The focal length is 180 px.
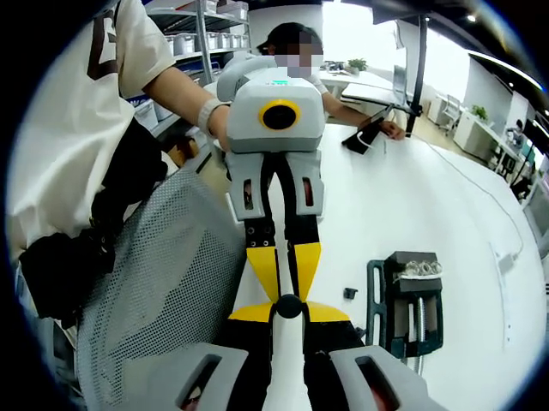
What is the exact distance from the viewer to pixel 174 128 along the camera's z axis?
1.385 meters

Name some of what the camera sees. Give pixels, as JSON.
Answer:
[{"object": "grey mesh chair", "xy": [163, 282]}]

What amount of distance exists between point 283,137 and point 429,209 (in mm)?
368

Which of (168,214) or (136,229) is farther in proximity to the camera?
(168,214)

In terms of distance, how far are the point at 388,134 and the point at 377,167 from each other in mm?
243

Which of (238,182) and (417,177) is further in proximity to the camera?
(417,177)

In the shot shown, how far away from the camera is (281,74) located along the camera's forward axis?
104mm

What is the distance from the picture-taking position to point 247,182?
0.145 meters

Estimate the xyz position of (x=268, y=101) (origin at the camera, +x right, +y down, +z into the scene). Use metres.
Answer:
(-0.010, -0.073, 0.097)

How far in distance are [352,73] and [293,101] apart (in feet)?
10.419

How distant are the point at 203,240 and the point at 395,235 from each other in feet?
1.026

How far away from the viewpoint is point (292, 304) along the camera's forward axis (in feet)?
0.358

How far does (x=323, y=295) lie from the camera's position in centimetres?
22.5

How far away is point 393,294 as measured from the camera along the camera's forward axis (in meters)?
0.193

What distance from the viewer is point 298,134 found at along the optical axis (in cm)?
12.5

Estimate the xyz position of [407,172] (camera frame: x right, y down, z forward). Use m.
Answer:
(0.324, -0.117, 0.386)

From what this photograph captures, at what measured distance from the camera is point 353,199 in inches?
13.12
